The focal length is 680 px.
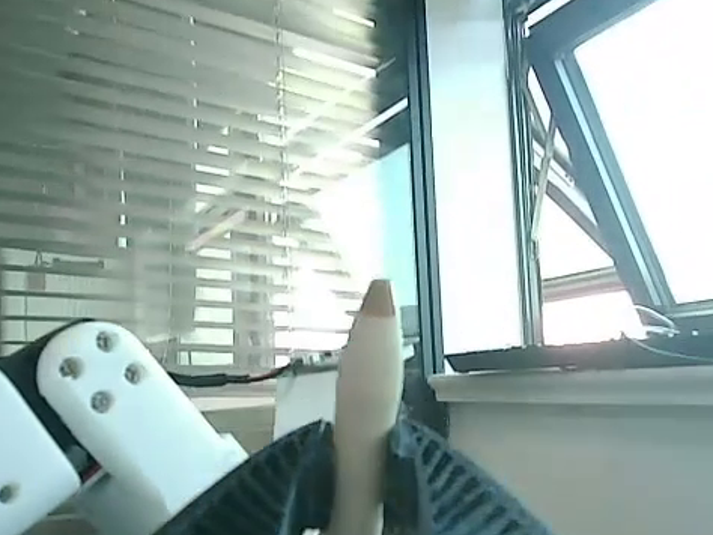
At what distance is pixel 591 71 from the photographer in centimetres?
89.2

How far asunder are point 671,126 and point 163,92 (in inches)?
22.90

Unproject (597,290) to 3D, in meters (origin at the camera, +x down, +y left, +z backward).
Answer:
(0.037, -0.388, -1.068)

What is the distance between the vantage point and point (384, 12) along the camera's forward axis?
2.741ft

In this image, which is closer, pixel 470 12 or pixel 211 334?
pixel 211 334

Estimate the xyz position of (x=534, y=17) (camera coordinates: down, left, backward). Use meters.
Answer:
(-0.337, -0.241, -0.923)

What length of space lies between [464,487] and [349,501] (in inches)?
1.05

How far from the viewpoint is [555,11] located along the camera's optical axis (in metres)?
0.895

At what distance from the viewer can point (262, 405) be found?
0.682 m

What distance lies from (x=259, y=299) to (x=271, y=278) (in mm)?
26

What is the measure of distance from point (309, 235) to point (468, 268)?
19.2cm

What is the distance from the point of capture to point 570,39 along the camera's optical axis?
887 millimetres

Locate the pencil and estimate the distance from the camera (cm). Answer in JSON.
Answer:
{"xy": [363, 382], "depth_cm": 12.1}

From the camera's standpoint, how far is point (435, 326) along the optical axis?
2.459ft

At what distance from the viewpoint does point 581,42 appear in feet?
2.909

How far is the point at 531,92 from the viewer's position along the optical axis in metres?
0.911

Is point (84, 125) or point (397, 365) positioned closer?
point (397, 365)

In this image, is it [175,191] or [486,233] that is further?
[486,233]
